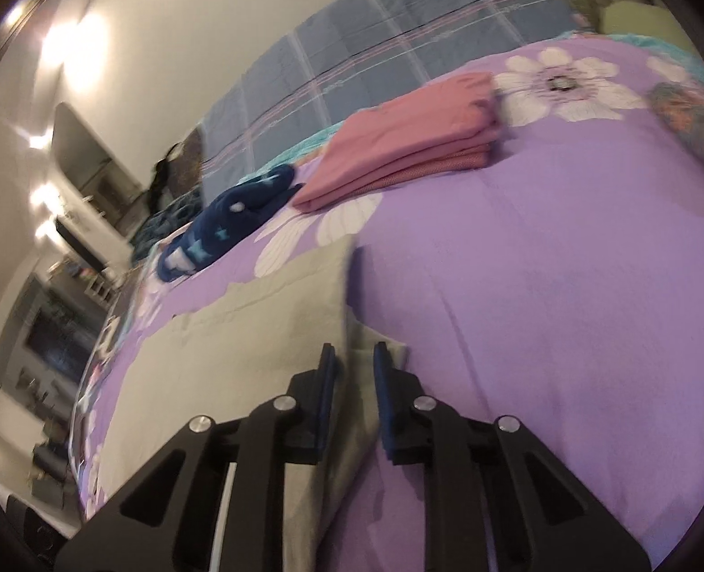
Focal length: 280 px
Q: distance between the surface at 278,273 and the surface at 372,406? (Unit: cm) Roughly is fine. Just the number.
13

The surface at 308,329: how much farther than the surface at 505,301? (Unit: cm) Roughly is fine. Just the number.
5

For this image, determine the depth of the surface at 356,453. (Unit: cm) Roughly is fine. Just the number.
9

